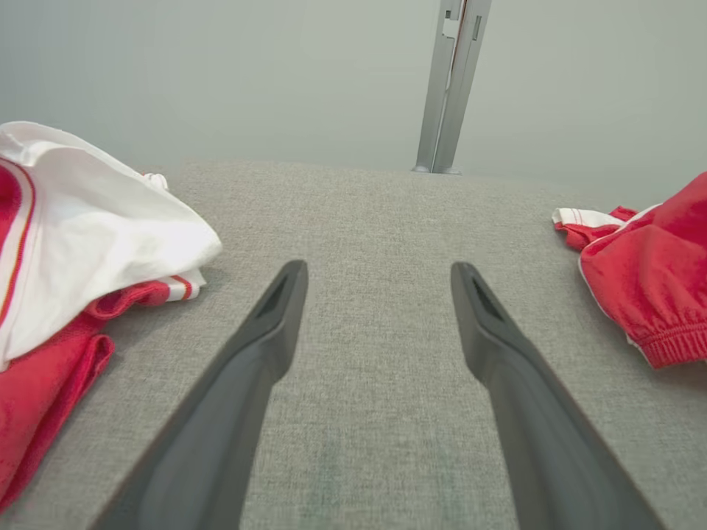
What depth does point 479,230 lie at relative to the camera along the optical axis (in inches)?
11.35

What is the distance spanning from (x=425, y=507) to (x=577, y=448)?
11.1 centimetres

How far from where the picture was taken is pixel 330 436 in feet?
0.535

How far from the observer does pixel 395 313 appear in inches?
8.50

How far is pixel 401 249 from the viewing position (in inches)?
10.33

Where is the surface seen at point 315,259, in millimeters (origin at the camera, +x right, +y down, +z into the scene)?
(-26, -4, 250)

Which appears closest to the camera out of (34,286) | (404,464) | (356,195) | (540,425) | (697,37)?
(540,425)

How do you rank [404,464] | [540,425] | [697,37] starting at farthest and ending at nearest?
[697,37], [404,464], [540,425]

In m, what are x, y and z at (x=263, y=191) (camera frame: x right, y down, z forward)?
(-0.082, -0.068, 0.328)

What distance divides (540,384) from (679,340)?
162 millimetres

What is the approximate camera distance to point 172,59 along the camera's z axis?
0.589 metres

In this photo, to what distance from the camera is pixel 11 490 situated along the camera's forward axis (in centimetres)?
13.8

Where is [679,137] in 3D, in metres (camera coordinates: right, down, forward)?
(0.611, -0.240, 0.624)

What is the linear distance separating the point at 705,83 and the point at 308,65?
687 millimetres

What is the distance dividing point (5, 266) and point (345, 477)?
0.680ft

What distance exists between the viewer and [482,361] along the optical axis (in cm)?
8.1

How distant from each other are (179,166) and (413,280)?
28.2 cm

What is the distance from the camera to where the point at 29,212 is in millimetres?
206

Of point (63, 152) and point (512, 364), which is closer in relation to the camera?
point (512, 364)

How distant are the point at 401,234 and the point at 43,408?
225 millimetres

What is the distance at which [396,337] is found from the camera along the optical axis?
7.98 inches

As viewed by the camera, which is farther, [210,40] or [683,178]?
[683,178]
